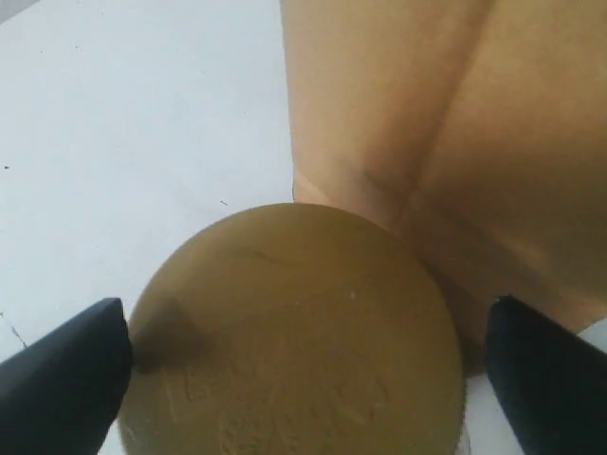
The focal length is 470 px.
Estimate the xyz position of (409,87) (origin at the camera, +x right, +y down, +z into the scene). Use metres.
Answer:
(0.027, -0.030, 0.120)

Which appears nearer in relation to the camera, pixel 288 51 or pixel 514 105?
pixel 514 105

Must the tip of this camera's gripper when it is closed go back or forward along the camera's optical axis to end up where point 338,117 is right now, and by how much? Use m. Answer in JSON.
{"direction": "forward", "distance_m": 0.033}

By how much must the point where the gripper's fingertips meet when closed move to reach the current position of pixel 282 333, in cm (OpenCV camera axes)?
(-0.7, 0.2, 0.5)

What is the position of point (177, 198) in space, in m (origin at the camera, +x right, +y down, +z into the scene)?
(-0.090, -0.006, 0.337)

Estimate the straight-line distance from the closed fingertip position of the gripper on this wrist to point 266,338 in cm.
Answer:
1.2

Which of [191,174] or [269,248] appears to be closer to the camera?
[269,248]

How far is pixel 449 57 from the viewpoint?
105mm

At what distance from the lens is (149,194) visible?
34.0 cm

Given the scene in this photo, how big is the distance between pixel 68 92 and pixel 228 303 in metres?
0.33

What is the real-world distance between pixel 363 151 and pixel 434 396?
0.08 metres

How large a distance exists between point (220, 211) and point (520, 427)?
0.829ft

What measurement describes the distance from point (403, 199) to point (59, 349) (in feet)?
0.38

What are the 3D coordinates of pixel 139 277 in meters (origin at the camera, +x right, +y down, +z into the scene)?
(-0.108, 0.047, 0.312)

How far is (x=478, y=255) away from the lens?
0.529 feet

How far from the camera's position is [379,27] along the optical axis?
11.2cm

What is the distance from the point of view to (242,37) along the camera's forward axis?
1.322ft

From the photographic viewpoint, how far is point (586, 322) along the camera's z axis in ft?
0.49

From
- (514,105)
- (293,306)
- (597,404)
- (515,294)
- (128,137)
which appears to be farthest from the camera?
(128,137)

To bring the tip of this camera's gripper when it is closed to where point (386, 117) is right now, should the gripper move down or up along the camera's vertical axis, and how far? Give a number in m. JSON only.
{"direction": "up", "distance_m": 0.058}

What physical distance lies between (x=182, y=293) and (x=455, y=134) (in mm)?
87

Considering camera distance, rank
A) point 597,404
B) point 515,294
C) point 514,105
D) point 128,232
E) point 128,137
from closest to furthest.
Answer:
point 597,404
point 514,105
point 515,294
point 128,232
point 128,137

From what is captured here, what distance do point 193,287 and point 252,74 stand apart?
283 millimetres

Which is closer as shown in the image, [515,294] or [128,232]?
[515,294]

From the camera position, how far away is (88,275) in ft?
1.03

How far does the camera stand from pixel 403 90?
122mm

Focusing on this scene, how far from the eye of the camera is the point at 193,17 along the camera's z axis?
1.373 feet
